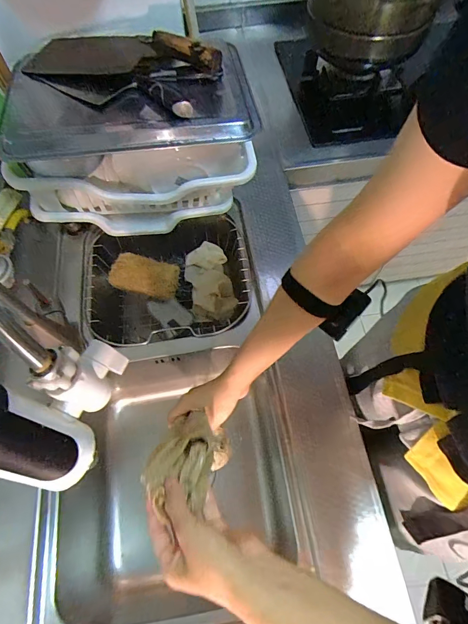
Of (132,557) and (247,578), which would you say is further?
(132,557)

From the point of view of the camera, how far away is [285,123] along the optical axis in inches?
35.99

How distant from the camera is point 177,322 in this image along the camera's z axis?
779 millimetres

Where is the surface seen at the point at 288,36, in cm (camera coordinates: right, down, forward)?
(14.4, -73.7, 93.0)

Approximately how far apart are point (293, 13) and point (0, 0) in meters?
0.707

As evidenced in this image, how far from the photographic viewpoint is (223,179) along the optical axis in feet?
2.034

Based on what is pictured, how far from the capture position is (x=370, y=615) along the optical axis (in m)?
0.265

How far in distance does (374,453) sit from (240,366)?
31.1 cm

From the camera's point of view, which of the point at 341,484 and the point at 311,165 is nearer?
the point at 341,484

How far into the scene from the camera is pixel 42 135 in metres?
0.522

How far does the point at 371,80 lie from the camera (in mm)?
858

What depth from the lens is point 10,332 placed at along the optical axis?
301 millimetres

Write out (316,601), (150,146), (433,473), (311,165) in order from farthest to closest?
(311,165), (150,146), (433,473), (316,601)

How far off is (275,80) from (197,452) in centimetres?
95.9

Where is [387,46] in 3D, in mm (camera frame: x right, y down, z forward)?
(341, -589, 772)

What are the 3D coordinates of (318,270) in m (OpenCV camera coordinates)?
(0.094, -0.047, 0.396)

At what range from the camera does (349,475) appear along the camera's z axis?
634mm

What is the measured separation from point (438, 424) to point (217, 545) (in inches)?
9.86

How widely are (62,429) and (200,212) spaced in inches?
20.01

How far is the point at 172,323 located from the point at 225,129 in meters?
0.409

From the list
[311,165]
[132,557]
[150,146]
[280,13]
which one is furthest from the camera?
[280,13]

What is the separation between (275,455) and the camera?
659 mm
